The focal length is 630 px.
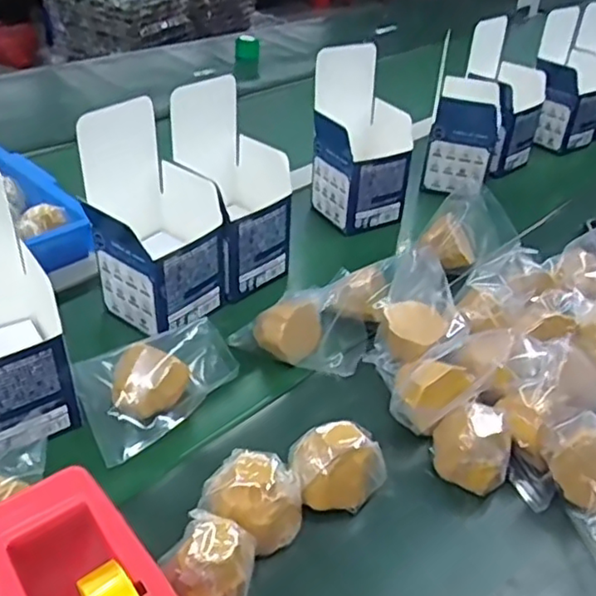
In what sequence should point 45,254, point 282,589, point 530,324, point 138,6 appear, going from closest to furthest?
point 282,589, point 530,324, point 45,254, point 138,6

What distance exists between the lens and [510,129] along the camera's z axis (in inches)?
30.65

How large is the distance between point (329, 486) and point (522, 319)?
0.24 m

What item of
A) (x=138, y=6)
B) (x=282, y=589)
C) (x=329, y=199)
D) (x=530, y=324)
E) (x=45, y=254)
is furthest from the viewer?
(x=138, y=6)

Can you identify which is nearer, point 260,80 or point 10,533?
point 10,533

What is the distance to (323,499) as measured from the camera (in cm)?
40.9

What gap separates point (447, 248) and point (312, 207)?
185 millimetres

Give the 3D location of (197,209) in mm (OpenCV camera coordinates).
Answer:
(-88, -78, 552)

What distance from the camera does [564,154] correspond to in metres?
0.90

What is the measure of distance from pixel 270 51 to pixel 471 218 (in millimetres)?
692

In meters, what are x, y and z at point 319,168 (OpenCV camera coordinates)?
(0.024, -0.146, 0.708)

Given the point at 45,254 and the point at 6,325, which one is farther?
the point at 45,254

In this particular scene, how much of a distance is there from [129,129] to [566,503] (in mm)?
435

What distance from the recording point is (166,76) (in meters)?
1.03

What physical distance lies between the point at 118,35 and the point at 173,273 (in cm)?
175.3

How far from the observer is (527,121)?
81.3 cm

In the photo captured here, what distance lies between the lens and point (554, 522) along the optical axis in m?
0.42

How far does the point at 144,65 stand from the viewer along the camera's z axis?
3.491ft

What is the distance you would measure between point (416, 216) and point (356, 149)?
0.14 m

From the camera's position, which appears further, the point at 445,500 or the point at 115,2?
the point at 115,2

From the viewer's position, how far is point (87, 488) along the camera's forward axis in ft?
1.04

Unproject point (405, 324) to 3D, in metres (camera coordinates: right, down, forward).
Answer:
(0.086, 0.021, 0.505)

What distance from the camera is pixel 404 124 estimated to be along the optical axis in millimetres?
677
